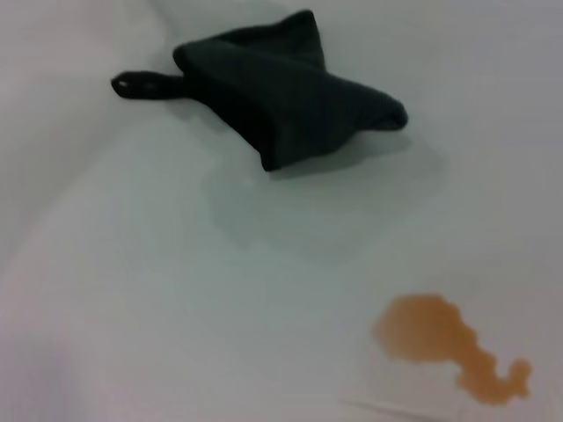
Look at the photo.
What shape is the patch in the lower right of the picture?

An irregular blob with a wavy tail

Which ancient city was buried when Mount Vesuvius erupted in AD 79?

Pompeii

Let me check the distance from the dark rag seen at column 281, row 97 to the spot at pixel column 400, row 284. Give it in centimeters. Answer in a sentence.

As the crow flies, the dark rag seen at column 281, row 97 to the spot at pixel column 400, row 284 is 11.4 cm.

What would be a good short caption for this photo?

Dark cloth and an orange-brown patch

Tell me by how much the spot at pixel column 522, row 47 is farther from the camera than the dark rag seen at column 281, row 97. Give it in centimeters. Answer in a sentence.

The front-to-back separation from the dark rag seen at column 281, row 97 back to the spot at pixel column 522, row 47 is 5.4 cm.

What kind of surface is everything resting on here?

Everything is on a plain, smooth, whitish surface.

